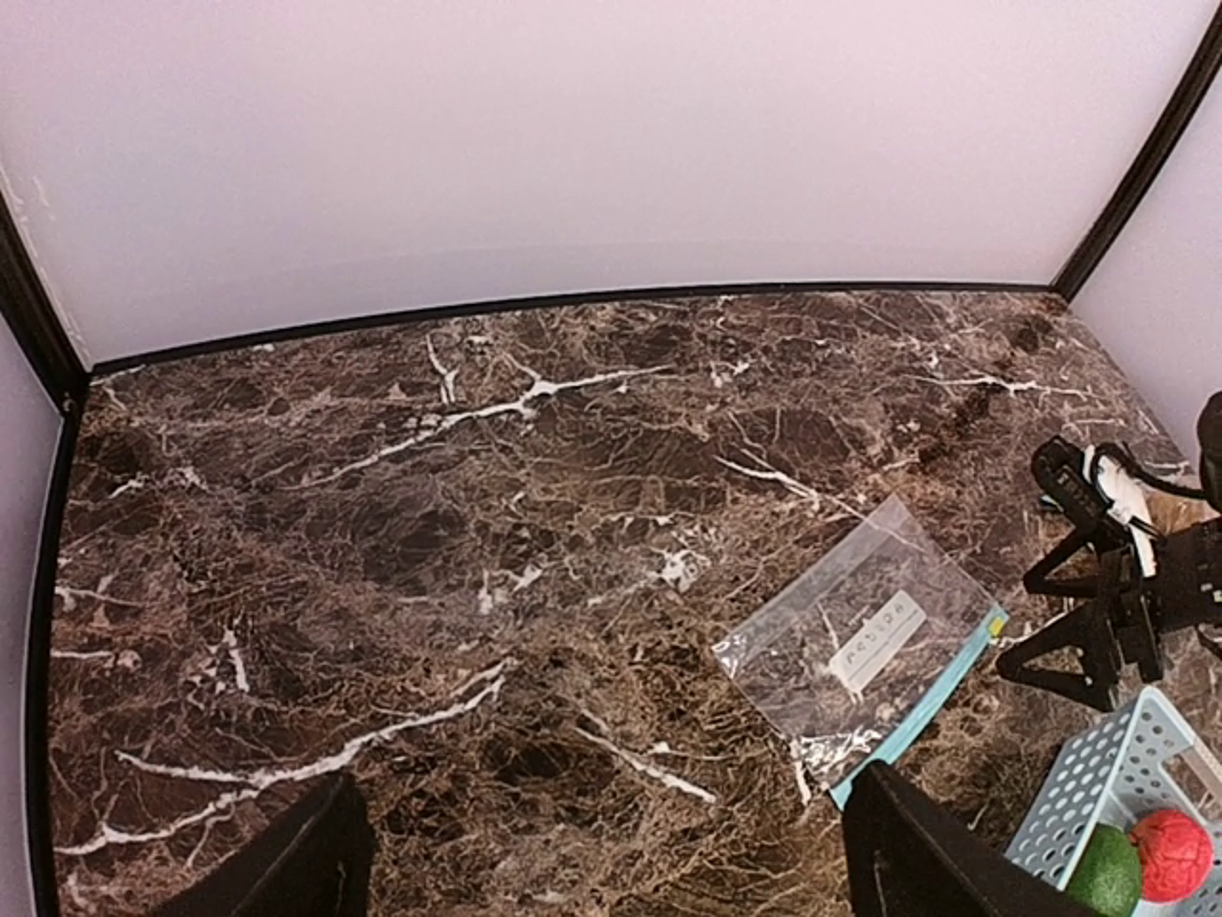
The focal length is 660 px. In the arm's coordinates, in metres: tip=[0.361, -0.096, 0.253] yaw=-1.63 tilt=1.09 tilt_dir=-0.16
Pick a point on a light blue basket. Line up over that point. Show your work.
Light blue basket: at (1110, 778)
Where the gripper would land: (518, 870)
Offset right in the picture ≈ 0.312 m
Offset up in the picture ≈ 0.001 m
Picture right, in the arm's axes = (cos(yaw), sin(yaw)) = (cos(-1.63), sin(-1.63)) = (-0.059, -0.998)
Picture up, in the arm's axes = (-sin(yaw), cos(yaw)) = (0.998, -0.059)
Move = offset right * picture right + offset up * picture up = 0.312 * (-0.059, -0.998) + 0.001 * (0.998, -0.059) = (-0.017, -0.311) m
Target = tip + move = (0.361, -0.096) + (-0.017, -0.311) = (0.344, -0.407) m
Length of the move = sqrt((-0.017)^2 + (-0.311)^2) = 0.311 m
Lined up before moving (within 0.02 m)? 0.311 >= 0.02, so no
